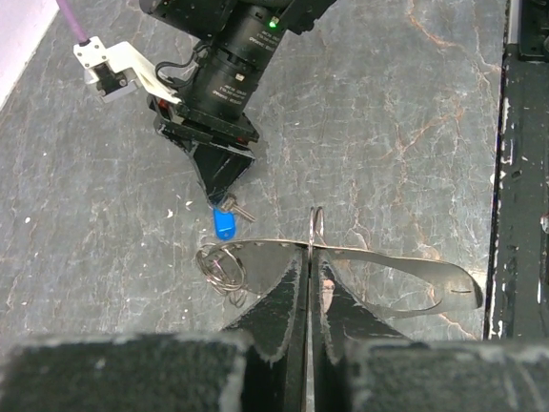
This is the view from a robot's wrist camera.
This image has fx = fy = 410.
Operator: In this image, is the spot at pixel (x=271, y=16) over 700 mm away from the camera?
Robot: No.
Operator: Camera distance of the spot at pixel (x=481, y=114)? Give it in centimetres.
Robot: 42.7 cm.
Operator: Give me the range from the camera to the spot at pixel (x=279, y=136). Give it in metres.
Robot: 0.494 m.
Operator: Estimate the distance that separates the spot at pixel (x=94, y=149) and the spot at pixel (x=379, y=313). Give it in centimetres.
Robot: 42.6 cm.
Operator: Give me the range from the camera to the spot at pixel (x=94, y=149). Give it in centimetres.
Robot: 57.3 cm.
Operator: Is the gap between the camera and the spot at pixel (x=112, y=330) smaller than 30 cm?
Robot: No.
